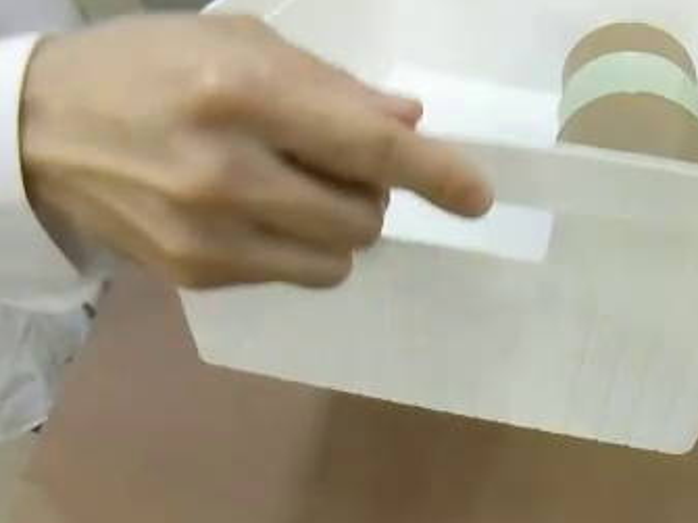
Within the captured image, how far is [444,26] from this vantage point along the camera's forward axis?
52.2 cm

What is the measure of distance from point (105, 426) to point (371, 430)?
22.3 cm

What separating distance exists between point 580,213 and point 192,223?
0.403 ft

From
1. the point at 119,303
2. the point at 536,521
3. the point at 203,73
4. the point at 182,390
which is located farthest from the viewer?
the point at 119,303

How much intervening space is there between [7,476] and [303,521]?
142.8cm

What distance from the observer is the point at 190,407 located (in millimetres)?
579

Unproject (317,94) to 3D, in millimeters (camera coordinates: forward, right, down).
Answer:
(211, -9, -47)

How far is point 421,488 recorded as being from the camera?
19.55 inches

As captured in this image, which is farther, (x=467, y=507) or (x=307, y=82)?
(x=467, y=507)

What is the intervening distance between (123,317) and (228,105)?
19.14 inches

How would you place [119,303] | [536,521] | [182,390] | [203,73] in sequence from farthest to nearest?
1. [119,303]
2. [182,390]
3. [536,521]
4. [203,73]

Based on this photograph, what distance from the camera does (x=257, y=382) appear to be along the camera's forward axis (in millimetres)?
580

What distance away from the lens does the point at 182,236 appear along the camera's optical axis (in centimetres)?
22.2

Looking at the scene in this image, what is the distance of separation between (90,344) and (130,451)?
0.12 m

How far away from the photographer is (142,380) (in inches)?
23.87

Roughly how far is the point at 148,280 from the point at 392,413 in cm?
27.4

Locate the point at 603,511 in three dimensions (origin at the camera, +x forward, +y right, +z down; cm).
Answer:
(45.7, 16.7, 16.4)

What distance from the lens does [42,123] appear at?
22.5 cm

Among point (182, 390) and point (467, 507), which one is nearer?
point (467, 507)

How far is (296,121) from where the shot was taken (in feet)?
0.69

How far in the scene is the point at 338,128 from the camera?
21.2cm

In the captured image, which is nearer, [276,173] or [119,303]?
[276,173]

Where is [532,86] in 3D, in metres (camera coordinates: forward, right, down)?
(0.522, 0.129, -0.128)
